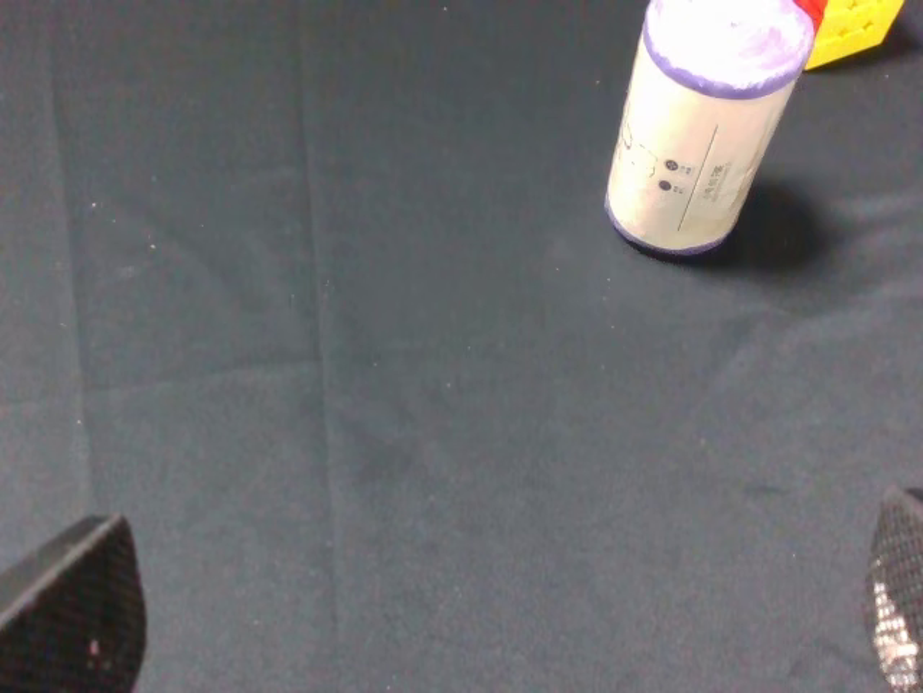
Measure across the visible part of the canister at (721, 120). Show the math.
Actual size ≈ 6.2 cm
Opposite edges: (626, 98), (774, 133)
Apparent size = √((774 − 626)² + (133 − 98)²) = 152 px
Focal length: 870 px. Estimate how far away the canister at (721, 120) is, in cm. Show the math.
Depth = focal length × actual size ÷ apparent size = 870 × 6.2 ÷ 152 = 35.5 cm
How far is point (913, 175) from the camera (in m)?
0.460
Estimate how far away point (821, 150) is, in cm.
46.8
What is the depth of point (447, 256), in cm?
43.0
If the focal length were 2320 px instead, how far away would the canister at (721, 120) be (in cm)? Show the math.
Depth = focal length × actual size ÷ apparent size = 2320 × 6.2 ÷ 152 = 94.6 cm
